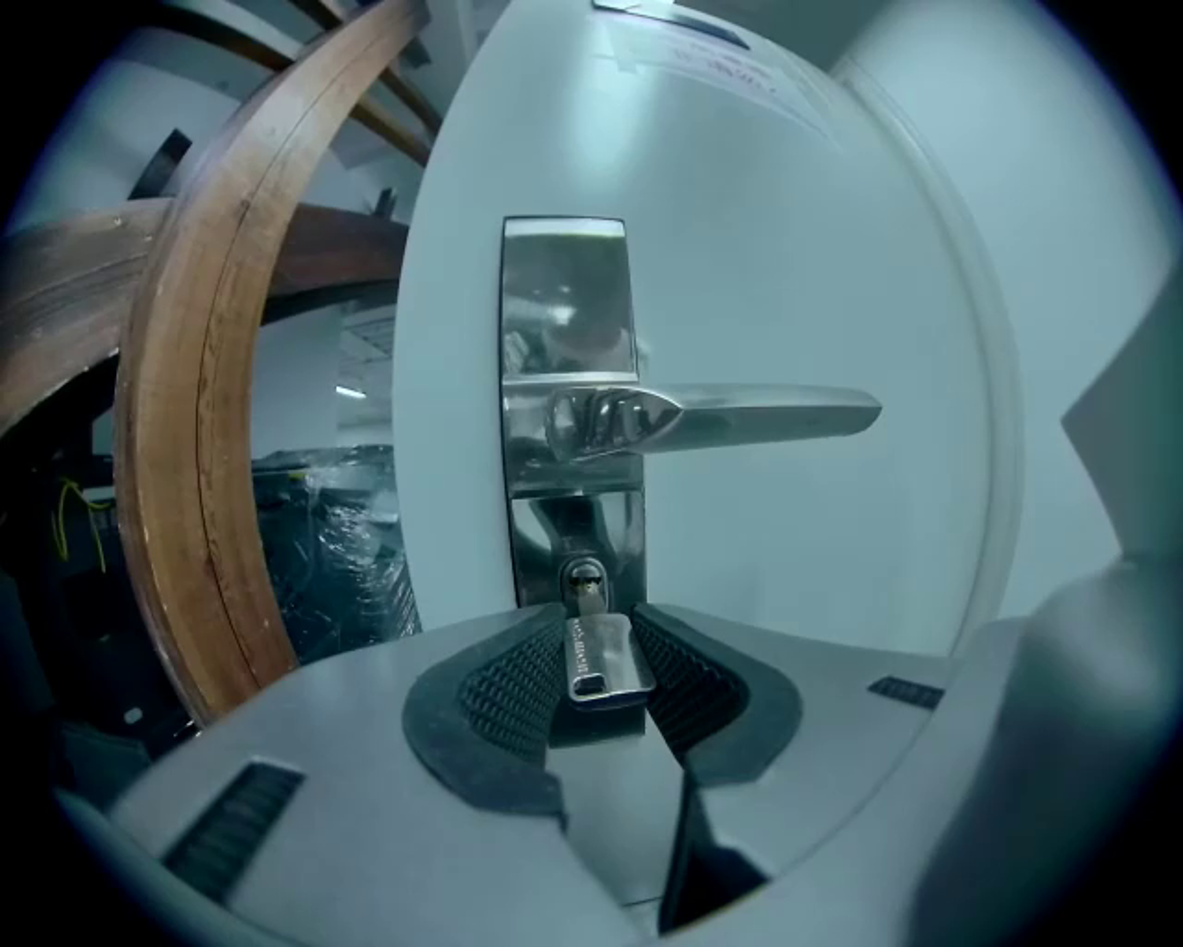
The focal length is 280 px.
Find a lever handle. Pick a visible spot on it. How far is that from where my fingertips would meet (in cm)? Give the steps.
Where the fingertips would meet: at (613, 599), depth ~ 11.0 cm
Lever handle: at (634, 426), depth ~ 7.2 cm
Forward = object depth - fingertip depth = 7.2 - 11.0 = -3.8 cm
Right of the fingertips ~ 0.3 cm
Down from the fingertips ~ -6.5 cm
Total distance = sqrt(forward**2 + right**2 + down**2) = sqrt((-3.8)**2 + 0.3**2 + (-6.5)**2) = 7.5 cm
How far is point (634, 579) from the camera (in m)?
0.134
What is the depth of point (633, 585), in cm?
13.4
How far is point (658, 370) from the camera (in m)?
0.135
